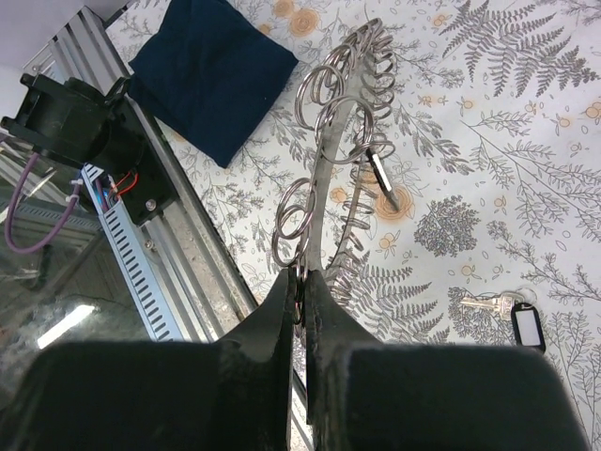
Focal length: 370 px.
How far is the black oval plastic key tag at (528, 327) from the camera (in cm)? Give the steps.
True size ~ 2.3 cm
Edges: (513, 331), (541, 325)
Size in the image = sqrt((541 - 513)**2 + (331 - 325)**2) = 29 px
Distance = focal length * true size / size in the image = 370 * 2.3 / 29 = 29.3 cm
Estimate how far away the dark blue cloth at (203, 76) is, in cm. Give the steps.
True size ~ 16.4 cm
Edges: (168, 124), (246, 20)
Size in the image = sqrt((246 - 168)**2 + (124 - 20)**2) = 130 px
Distance = focal length * true size / size in the image = 370 * 16.4 / 130 = 46.7 cm
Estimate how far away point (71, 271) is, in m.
0.504
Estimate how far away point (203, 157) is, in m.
0.467
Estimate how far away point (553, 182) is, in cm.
33.7
